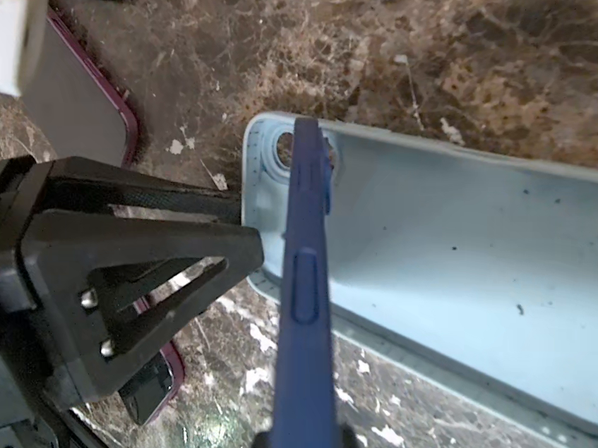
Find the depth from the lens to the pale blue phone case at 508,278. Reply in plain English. The depth of the pale blue phone case at 508,278 is 146 mm.
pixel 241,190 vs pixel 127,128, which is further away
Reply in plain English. Of the pair pixel 241,190 and pixel 127,128, the one farther out is pixel 127,128.
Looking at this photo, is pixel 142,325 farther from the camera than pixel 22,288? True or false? true
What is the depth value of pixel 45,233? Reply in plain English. Pixel 45,233 is at a depth of 152 mm.
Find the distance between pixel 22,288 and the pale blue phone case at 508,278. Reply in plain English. The vector from pixel 22,288 to the pale blue phone case at 508,278 has a length of 149 mm.
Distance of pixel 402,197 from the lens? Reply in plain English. The range from the camera to pixel 402,197 is 163 mm.
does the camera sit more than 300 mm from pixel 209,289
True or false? false
